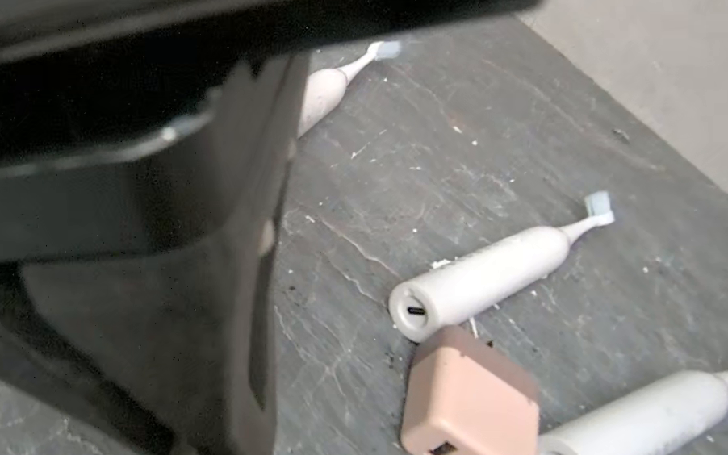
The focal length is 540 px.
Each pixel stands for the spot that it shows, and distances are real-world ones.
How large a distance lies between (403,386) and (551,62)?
0.446 meters

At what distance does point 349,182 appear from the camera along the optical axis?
0.304 metres

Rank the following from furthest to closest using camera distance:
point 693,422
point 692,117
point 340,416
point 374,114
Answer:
1. point 692,117
2. point 374,114
3. point 693,422
4. point 340,416

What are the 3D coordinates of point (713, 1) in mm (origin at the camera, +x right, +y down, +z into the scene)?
(286, -187, 575)

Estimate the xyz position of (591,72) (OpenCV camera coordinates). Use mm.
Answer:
(216, -151, 641)

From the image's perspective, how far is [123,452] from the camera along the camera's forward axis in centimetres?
15.7

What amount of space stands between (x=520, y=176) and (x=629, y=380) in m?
0.135

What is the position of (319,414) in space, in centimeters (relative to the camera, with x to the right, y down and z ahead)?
(-1.9, 6.4, 20.8)

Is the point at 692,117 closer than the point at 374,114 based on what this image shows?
No

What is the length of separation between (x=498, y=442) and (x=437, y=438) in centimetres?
2.0

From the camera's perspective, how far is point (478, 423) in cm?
21.2

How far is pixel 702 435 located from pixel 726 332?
104 millimetres

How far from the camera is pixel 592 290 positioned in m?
0.364

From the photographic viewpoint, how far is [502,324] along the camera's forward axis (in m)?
0.300

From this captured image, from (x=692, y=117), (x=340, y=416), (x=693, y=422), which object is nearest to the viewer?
(x=340, y=416)

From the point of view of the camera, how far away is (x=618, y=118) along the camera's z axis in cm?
57.7

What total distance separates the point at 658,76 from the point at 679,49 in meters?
0.025

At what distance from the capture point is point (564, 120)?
51.5cm

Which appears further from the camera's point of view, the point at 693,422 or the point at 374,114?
the point at 374,114

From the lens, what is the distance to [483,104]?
45.8cm

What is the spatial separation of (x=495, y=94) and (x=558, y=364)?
23.9 cm

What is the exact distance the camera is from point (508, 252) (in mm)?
299
